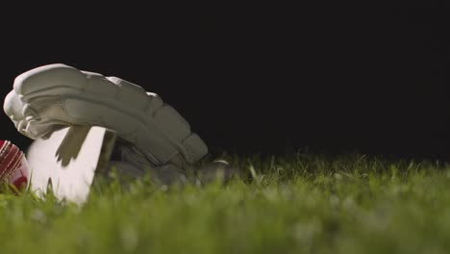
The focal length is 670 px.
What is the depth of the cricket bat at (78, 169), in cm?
208.8
